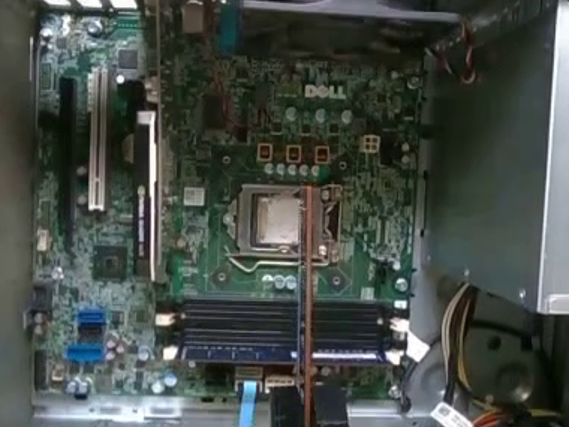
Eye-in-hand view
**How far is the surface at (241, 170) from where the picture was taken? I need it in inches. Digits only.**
14.9

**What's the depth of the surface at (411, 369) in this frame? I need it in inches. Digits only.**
15.6

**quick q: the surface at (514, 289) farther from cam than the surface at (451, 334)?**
No

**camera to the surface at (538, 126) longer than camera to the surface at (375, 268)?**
No

